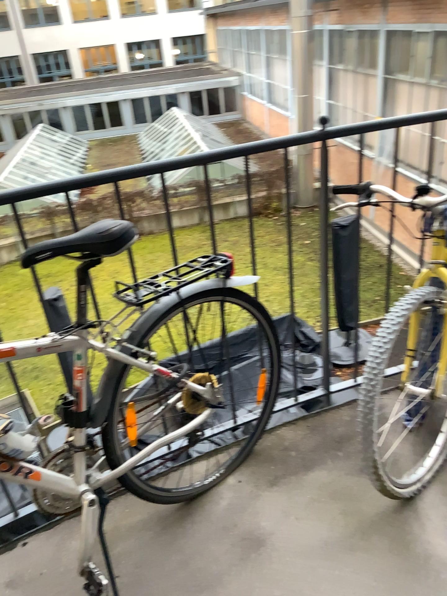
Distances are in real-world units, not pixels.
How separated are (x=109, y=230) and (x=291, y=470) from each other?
101 centimetres

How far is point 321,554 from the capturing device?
4.51 feet

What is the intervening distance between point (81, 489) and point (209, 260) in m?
0.72

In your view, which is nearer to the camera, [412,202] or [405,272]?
[412,202]

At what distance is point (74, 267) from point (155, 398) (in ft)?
1.57

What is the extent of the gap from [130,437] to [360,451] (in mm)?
784

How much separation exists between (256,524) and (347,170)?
111 cm

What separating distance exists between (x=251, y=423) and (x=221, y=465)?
0.62 ft

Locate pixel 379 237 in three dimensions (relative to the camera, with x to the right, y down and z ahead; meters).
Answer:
(0.55, -0.19, 1.72)

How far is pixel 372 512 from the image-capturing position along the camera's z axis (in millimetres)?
1470

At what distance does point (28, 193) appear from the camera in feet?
3.95

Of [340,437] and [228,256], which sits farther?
[340,437]

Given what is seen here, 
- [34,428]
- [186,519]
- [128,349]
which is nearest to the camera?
[34,428]

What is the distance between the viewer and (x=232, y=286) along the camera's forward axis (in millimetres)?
1491

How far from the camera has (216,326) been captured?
1.52 m

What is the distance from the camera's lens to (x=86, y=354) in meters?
1.23

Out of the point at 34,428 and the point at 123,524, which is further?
the point at 123,524

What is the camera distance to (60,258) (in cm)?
123

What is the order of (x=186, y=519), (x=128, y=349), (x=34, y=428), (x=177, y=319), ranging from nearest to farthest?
(x=34, y=428), (x=128, y=349), (x=177, y=319), (x=186, y=519)

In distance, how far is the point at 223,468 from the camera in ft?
5.43

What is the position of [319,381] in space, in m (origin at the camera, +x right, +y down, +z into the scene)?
(0.36, 0.34, 1.85)

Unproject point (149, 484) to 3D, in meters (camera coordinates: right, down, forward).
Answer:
(-0.23, 0.59, 1.52)

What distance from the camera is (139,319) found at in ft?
4.30
